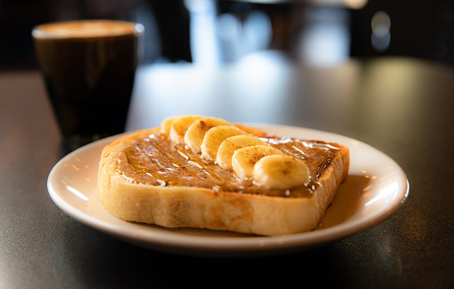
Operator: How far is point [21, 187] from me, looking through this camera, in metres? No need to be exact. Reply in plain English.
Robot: 0.47 meters.
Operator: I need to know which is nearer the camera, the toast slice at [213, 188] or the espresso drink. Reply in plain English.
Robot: The toast slice is closest.
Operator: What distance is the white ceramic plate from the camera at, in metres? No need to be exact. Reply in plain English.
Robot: Close to 0.39 meters.
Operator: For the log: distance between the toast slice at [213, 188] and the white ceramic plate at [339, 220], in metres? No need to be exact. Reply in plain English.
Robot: Estimated: 0.07 meters.
